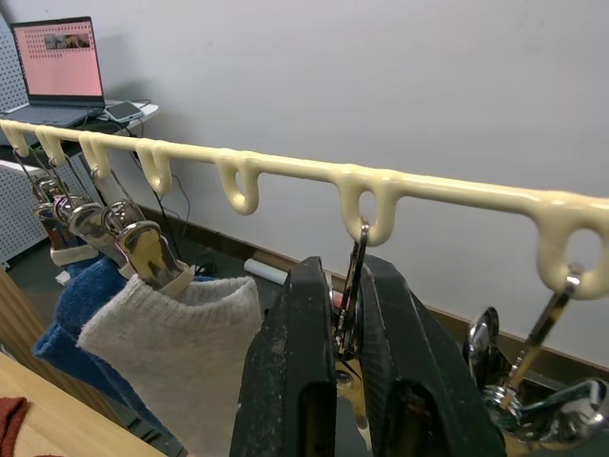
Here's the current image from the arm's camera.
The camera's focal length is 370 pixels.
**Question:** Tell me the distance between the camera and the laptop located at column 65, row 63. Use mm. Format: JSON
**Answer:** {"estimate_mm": 1061}

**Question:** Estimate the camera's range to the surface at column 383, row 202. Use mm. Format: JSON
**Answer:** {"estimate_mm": 89}

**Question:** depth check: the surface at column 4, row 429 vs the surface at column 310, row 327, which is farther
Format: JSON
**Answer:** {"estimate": "surface at column 4, row 429"}

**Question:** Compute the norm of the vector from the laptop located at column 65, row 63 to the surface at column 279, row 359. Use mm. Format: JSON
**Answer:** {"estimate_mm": 1307}

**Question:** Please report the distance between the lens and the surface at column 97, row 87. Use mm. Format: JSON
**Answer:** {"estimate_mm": 1044}

